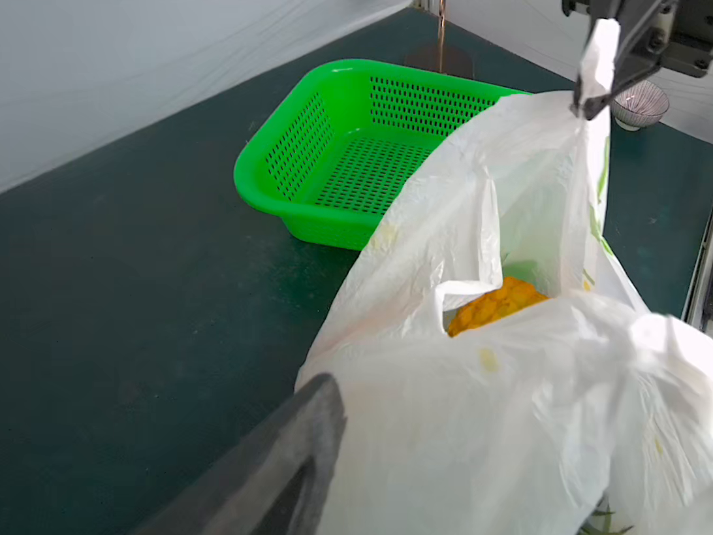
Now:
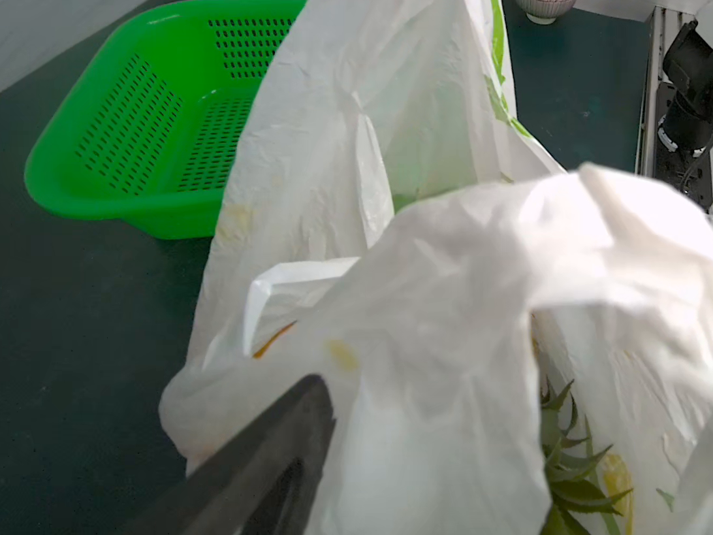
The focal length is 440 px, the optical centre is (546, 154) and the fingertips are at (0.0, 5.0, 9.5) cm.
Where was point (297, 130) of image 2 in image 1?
[444, 181]
